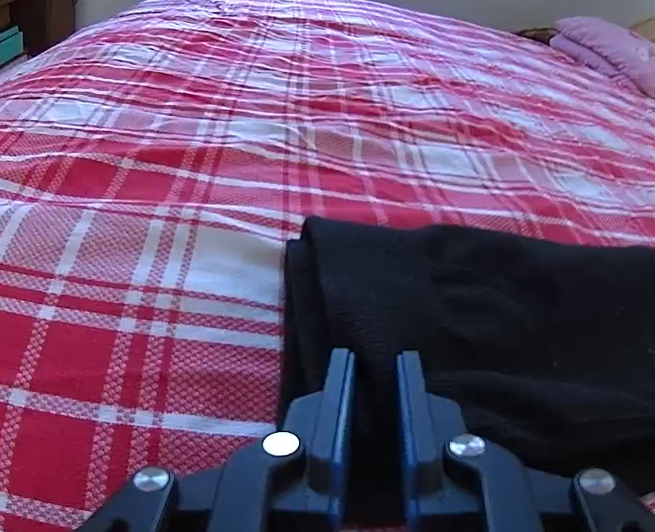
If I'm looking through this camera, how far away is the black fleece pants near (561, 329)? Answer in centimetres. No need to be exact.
18 cm

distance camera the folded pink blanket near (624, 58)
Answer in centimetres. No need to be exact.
105 cm

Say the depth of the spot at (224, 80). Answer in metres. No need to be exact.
0.40 m

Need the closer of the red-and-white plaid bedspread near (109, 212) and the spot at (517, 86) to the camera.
the red-and-white plaid bedspread near (109, 212)

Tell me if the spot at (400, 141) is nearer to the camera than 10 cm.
no

